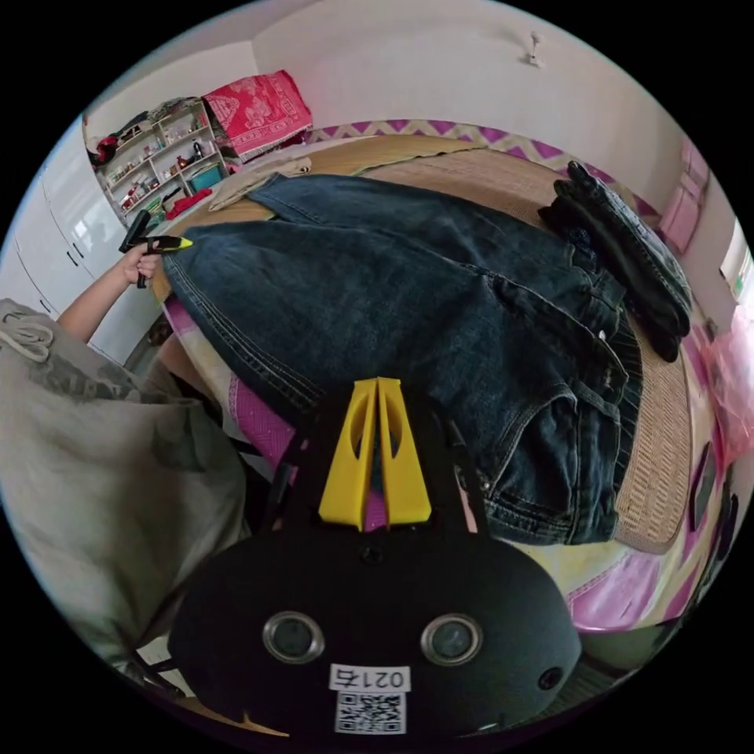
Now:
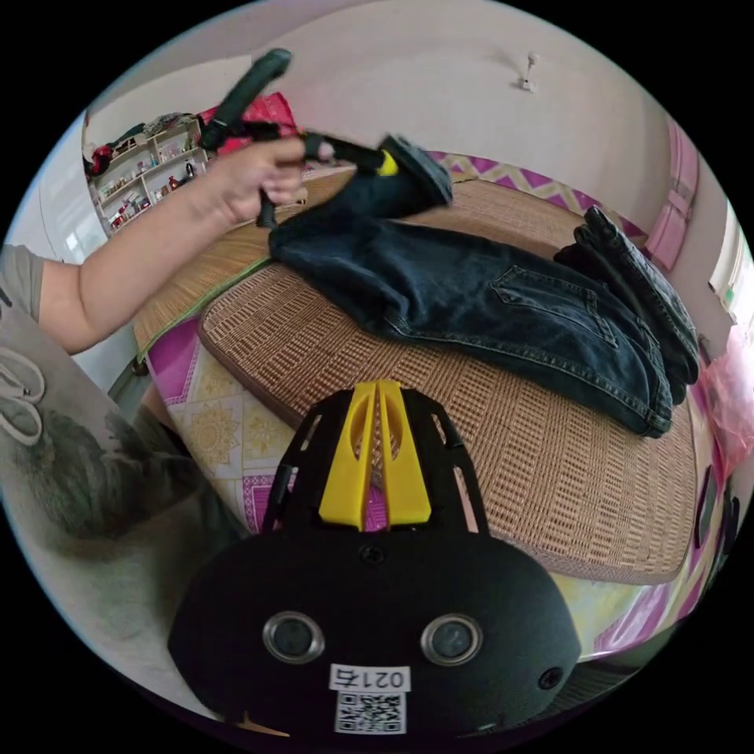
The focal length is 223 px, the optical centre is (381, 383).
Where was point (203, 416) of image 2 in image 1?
[204, 339]
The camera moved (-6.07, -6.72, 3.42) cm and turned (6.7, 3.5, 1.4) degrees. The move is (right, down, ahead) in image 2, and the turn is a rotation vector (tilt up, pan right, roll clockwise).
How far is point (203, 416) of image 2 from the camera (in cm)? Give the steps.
Match in image 1: (204, 339)
Lens distortion: too large to triangulate
Depth by eye ≈ 21.6 cm
